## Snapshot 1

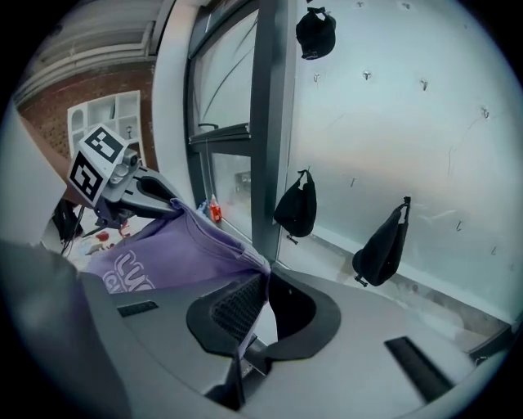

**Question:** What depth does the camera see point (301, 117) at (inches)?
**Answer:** 13.2 in

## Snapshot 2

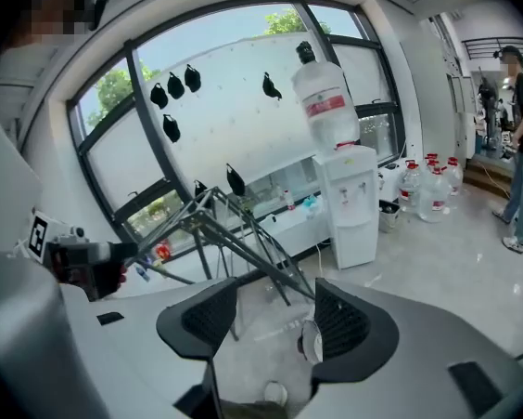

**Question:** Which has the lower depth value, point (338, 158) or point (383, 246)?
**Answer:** point (338, 158)

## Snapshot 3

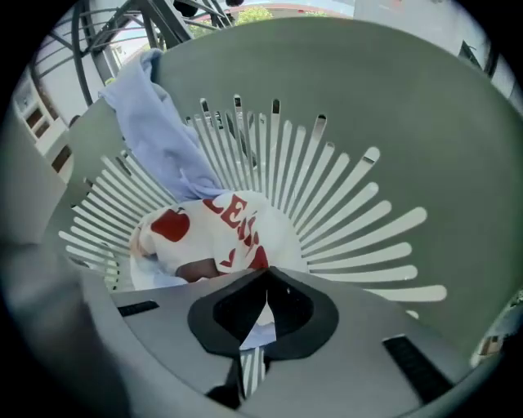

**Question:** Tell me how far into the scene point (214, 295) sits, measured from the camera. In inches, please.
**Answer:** 2.3 in

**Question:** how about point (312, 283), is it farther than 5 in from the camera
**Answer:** nope

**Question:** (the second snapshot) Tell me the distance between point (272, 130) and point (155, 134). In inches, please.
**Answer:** 37.8 in

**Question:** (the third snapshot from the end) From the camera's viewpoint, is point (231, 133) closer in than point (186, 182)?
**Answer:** yep

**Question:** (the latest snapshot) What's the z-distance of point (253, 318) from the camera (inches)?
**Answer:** 3.2 in

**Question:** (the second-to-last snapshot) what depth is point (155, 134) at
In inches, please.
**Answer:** 35.5 in

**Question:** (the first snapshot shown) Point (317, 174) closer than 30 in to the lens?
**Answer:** yep

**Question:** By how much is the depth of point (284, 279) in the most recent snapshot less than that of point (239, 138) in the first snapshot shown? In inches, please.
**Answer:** 14.6 in

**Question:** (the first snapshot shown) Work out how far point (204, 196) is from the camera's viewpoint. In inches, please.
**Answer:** 46.5 in

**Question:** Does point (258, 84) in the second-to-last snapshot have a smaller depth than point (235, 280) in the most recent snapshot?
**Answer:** nope

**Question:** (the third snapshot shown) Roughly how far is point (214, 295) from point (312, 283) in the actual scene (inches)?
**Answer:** 2.5 in

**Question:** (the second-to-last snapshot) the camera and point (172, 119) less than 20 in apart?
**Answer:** nope

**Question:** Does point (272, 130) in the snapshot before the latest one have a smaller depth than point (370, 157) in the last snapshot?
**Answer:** nope

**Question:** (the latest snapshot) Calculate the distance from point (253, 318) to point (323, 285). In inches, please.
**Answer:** 2.5 in

